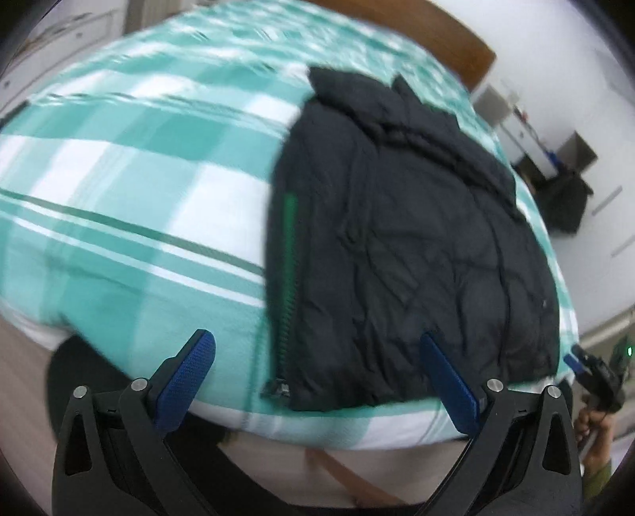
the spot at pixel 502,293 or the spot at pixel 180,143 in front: The spot at pixel 180,143.
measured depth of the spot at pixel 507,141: 133.4 cm.
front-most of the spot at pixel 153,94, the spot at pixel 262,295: The spot at pixel 262,295.
